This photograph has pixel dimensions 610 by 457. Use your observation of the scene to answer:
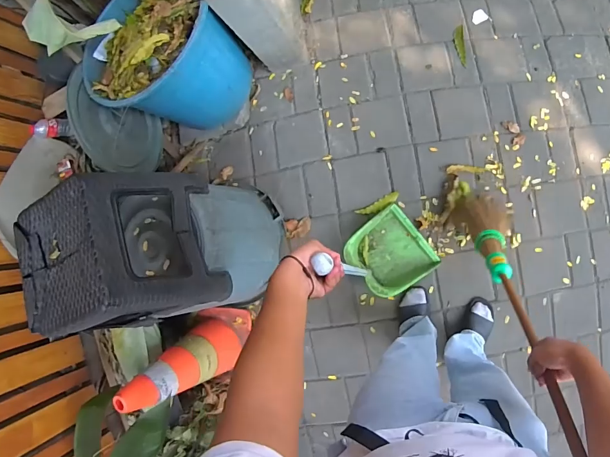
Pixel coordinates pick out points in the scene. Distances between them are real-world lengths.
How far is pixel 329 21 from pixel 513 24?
75.7 centimetres

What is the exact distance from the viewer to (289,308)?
1.738 ft

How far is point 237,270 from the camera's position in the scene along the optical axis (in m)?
1.152

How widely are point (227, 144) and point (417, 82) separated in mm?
801

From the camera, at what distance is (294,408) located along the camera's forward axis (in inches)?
16.22

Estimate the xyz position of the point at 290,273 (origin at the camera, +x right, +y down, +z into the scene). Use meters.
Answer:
(-0.022, 0.067, 0.593)

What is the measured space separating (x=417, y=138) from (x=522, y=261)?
608 mm

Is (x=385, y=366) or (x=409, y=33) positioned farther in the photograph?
(x=409, y=33)

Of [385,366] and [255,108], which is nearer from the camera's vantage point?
[385,366]

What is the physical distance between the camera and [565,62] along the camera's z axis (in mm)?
1248

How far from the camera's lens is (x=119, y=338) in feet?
3.838

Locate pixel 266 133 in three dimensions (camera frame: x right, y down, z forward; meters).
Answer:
(-0.164, -0.383, 1.577)

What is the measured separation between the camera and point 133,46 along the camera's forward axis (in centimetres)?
98.8

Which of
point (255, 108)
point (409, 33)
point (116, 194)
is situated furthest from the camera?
point (255, 108)

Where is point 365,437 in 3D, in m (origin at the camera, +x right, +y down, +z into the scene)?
(0.074, 0.289, 0.491)

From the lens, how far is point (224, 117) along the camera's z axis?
1513mm

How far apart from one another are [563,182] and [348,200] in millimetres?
830

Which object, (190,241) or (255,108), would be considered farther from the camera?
(255,108)

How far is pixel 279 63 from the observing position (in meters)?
1.483

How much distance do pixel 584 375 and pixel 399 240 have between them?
984 millimetres

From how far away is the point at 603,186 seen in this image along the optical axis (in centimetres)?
120.8

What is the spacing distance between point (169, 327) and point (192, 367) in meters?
0.494

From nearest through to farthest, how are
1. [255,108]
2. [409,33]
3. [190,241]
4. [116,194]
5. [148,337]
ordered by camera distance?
[116,194], [190,241], [148,337], [409,33], [255,108]
